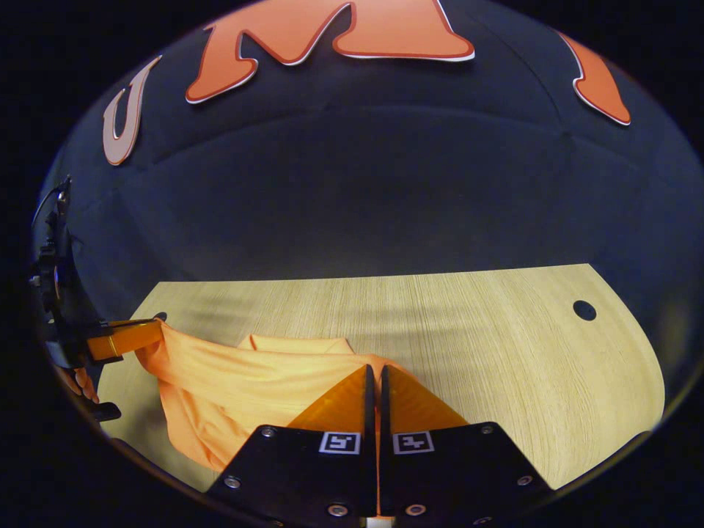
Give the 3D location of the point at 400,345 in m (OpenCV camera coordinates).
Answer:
(0.061, 0.120, 0.284)

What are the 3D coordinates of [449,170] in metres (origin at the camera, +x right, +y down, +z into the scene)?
(0.116, -0.131, 0.251)

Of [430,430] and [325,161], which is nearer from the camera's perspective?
[430,430]

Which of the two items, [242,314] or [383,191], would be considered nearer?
[383,191]

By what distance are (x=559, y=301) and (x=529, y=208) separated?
19.2 centimetres

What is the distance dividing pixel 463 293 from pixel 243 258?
1.281 feet

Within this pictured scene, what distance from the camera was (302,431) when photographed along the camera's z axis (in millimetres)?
65

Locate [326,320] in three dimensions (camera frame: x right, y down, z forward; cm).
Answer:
(-3.9, 9.4, 34.2)

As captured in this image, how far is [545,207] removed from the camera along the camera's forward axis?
0.848ft

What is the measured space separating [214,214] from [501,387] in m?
0.492

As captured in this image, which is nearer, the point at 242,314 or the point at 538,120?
the point at 538,120

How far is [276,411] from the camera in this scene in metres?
0.200

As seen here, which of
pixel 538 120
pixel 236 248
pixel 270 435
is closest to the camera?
pixel 270 435

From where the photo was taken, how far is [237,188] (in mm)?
295

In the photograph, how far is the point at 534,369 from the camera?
0.202 m

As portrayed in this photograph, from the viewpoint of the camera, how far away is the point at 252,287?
0.431 m

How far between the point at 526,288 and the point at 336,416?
15.59 inches

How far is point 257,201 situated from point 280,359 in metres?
0.241

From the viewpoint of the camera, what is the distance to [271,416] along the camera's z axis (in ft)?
0.638

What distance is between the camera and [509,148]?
0.209m

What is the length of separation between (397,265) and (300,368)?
24.1cm

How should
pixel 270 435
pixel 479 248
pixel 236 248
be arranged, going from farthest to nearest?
pixel 236 248, pixel 479 248, pixel 270 435

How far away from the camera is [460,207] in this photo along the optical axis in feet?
0.947
